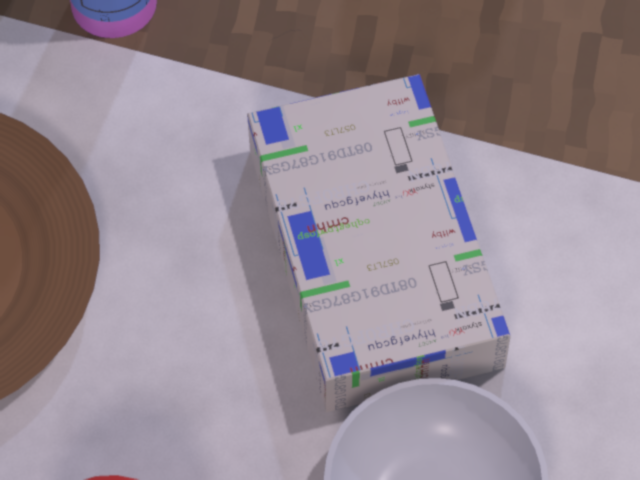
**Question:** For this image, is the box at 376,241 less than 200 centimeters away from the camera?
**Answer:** yes

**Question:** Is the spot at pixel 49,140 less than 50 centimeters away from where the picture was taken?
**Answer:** no

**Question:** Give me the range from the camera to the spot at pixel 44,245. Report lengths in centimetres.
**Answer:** 102.0 centimeters

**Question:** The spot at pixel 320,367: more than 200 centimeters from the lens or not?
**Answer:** no

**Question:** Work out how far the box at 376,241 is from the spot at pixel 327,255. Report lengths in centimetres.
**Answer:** 2.6 centimeters

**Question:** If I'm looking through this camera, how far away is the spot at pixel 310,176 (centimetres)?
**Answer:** 100.6 centimeters

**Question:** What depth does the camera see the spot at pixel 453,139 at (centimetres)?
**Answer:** 106.0 centimeters

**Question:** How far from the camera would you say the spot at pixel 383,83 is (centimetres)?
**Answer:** 103.3 centimeters

